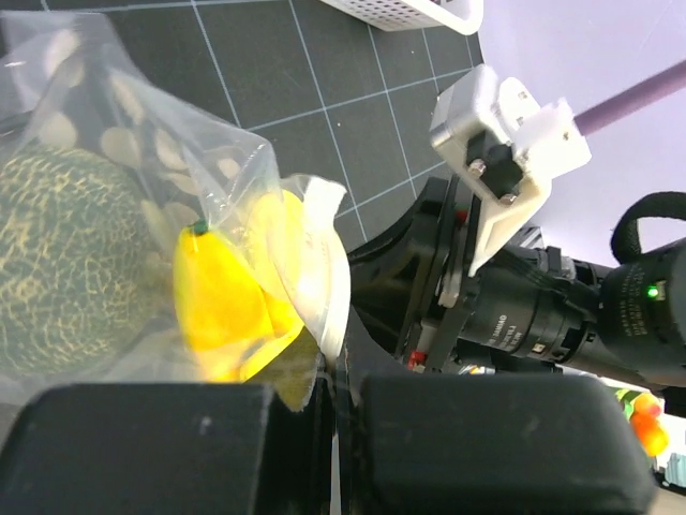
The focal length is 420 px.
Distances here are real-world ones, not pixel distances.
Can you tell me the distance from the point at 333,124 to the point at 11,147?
0.916ft

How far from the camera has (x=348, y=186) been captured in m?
0.460

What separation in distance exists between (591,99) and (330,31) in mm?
417

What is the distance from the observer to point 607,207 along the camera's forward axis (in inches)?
26.55

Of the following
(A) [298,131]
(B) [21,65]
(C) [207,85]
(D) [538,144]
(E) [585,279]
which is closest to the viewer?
(D) [538,144]

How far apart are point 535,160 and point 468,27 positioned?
0.363 m

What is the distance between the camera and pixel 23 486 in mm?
29

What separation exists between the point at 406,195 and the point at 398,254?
1.129ft

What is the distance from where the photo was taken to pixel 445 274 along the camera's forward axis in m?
0.183

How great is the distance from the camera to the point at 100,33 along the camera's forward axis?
298 millimetres

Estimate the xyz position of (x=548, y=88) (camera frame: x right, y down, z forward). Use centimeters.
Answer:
(31.6, -26.4, 64.5)

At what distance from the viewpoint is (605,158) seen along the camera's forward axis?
0.639 metres

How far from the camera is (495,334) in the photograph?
0.208m

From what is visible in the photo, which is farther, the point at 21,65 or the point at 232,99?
the point at 232,99

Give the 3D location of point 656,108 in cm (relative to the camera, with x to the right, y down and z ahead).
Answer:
(42.8, -20.6, 56.9)

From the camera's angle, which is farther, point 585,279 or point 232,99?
point 232,99

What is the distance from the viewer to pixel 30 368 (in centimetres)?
26.7
